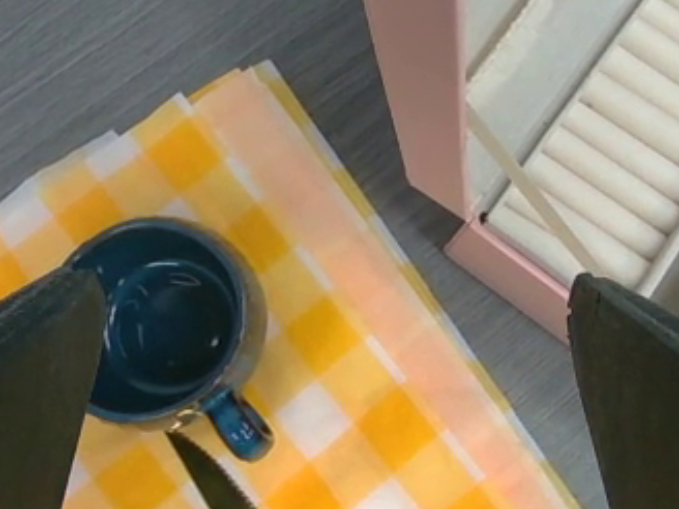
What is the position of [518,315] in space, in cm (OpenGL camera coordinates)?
(8.0, -2.7, -36.7)

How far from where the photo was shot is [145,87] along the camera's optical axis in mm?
382

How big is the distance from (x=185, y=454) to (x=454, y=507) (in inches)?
4.58

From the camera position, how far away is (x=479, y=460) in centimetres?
35.3

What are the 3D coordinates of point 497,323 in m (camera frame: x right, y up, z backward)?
(0.071, -0.031, -0.366)

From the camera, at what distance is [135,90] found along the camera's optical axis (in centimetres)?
38.2

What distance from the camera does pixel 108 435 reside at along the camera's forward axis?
0.356m

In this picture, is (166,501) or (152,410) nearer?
(152,410)

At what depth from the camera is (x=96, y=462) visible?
0.354 meters

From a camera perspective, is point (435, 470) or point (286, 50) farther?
point (286, 50)

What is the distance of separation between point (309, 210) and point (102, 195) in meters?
0.094

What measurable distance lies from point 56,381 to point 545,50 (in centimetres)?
21.2

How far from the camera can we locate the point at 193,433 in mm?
357

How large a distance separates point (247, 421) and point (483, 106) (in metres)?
0.142

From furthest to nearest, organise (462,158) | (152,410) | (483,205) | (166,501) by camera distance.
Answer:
1. (166,501)
2. (152,410)
3. (483,205)
4. (462,158)

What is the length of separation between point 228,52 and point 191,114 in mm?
37

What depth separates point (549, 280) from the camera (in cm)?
29.4

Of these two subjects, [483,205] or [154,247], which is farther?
[154,247]

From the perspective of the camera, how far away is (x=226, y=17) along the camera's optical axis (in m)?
0.387

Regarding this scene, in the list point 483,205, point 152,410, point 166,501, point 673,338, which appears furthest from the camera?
point 166,501

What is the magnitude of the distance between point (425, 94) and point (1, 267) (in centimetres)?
23.9

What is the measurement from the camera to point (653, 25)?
31.6 centimetres

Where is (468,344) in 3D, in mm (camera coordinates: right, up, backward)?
(58, -39, -365)
